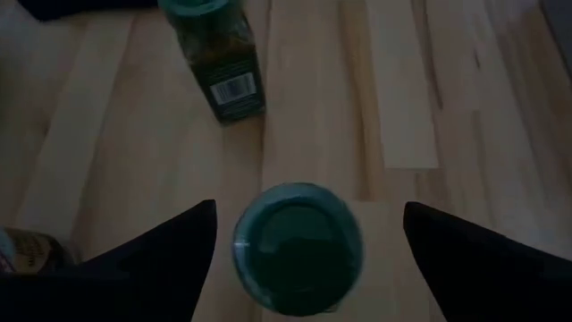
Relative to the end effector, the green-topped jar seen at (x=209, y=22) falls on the left.
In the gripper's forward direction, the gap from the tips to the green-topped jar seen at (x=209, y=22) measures 7 cm.
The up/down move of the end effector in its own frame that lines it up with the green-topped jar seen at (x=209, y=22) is 7 cm up.
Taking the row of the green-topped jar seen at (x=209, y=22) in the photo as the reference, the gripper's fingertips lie below it.
